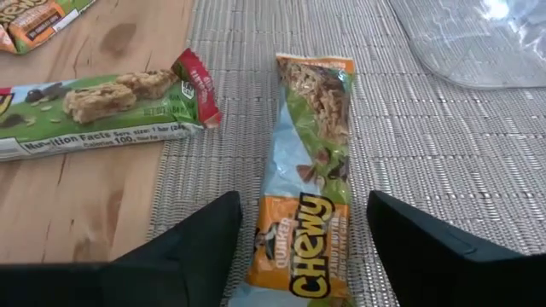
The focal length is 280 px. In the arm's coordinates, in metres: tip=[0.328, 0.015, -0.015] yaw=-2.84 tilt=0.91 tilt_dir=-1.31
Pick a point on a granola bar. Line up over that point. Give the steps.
Granola bar: at (309, 205)
Spot straight below the gripper: (304, 201)
Offset right in the picture ~ -0.001 m
Offset up in the picture ~ -0.008 m
Picture right, in the arm's axes = (cos(yaw), sin(yaw)) = (cos(-2.84), sin(-2.84)) = (-0.955, -0.297)
Picture up, in the arm's axes = (-sin(yaw), cos(yaw)) = (0.297, -0.955)
Move = offset right * picture right + offset up * picture up = -0.001 * (-0.955, -0.297) + (-0.008) * (0.297, -0.955) = (-0.001, 0.008) m
Goal = tip + move = (0.328, 0.015) + (-0.001, 0.008) = (0.327, 0.023) m
Distance to move = sqrt((-0.001)**2 + 0.008**2) = 0.008 m
Lined up already (within 0.02 m)? 0.008 < 0.02, so yes
